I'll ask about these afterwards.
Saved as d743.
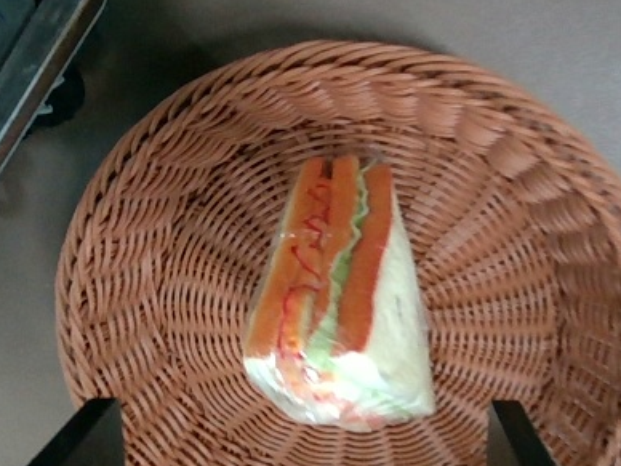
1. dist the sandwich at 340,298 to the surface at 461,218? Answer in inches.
around 4.3 inches
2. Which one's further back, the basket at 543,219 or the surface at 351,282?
the basket at 543,219
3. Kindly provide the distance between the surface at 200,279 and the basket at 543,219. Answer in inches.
around 7.2 inches
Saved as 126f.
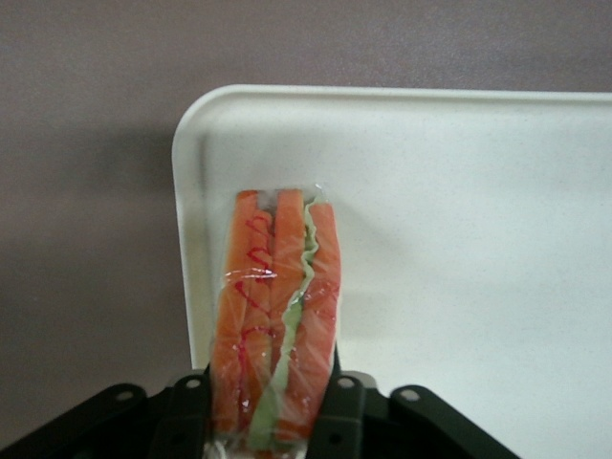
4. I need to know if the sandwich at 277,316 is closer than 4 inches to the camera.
no
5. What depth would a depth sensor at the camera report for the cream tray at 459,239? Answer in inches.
around 7.6 inches
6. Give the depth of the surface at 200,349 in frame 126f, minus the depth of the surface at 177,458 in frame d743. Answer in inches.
-5.7 inches
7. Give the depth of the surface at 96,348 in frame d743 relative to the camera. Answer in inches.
around 13.0 inches
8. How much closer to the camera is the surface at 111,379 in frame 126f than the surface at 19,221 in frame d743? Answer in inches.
5.3 inches
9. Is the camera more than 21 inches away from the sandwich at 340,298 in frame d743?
no
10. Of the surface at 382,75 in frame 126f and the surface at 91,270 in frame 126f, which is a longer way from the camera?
the surface at 91,270 in frame 126f
